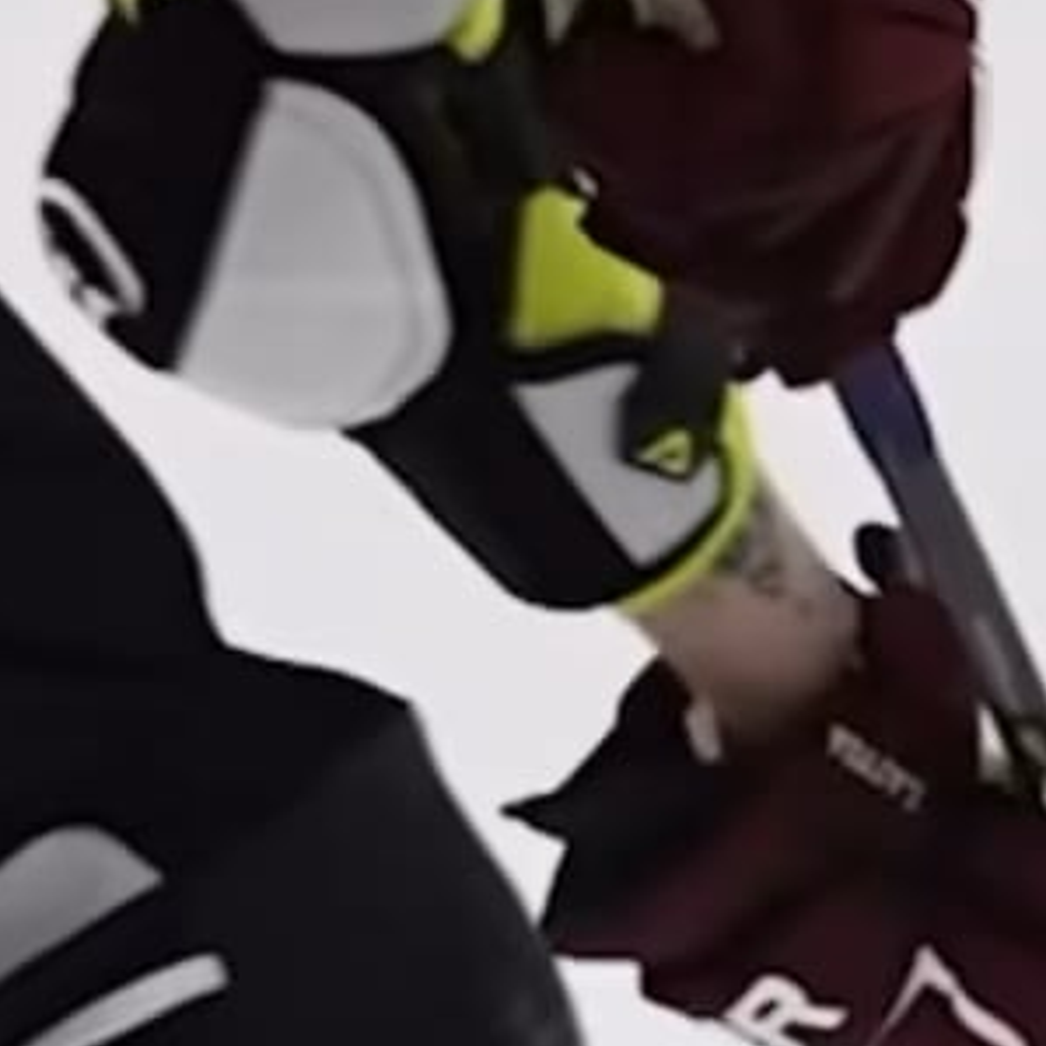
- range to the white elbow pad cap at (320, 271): 3.53 m
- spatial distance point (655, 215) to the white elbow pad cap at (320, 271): 0.21 m
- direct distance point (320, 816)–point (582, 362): 0.24 m
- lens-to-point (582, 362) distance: 3.55 m
